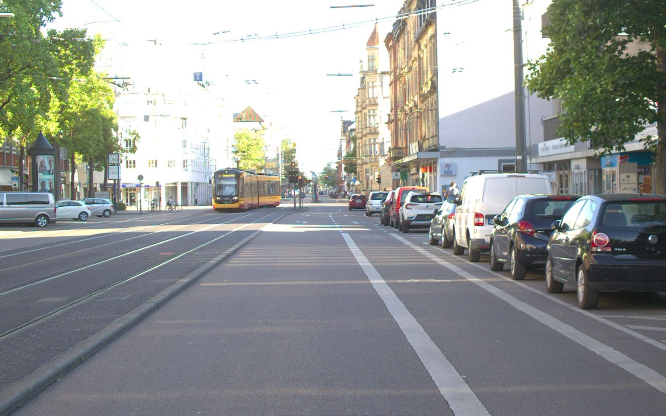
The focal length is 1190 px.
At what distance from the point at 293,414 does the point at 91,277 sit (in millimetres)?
13549

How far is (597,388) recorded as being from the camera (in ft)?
31.5

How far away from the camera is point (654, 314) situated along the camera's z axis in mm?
15002

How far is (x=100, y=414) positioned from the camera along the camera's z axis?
8.58 m

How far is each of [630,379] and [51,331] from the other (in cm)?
662

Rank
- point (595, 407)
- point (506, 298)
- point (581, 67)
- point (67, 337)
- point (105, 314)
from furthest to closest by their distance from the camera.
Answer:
point (581, 67)
point (506, 298)
point (105, 314)
point (67, 337)
point (595, 407)

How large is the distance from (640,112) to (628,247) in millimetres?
16003

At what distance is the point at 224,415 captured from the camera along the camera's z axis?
852 cm

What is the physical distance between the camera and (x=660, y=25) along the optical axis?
3474 centimetres

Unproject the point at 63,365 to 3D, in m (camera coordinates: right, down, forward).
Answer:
(-2.38, 1.43, 10.60)

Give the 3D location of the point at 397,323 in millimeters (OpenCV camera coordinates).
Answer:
(790, 1415, 14080)

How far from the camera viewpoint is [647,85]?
31.1 m

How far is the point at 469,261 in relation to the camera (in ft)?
84.6

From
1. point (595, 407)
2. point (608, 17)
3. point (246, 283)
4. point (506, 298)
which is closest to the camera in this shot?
point (595, 407)

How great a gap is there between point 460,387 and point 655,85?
23.4 metres

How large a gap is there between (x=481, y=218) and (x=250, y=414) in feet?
58.5

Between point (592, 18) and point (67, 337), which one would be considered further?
point (592, 18)

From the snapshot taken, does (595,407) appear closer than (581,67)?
Yes

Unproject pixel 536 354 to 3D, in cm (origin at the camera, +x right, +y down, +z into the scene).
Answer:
(198, 144, 1141)

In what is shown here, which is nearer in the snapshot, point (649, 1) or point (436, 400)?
point (436, 400)

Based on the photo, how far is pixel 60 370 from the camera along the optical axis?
1023cm

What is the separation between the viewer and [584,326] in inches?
545

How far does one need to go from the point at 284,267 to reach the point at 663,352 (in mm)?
13484
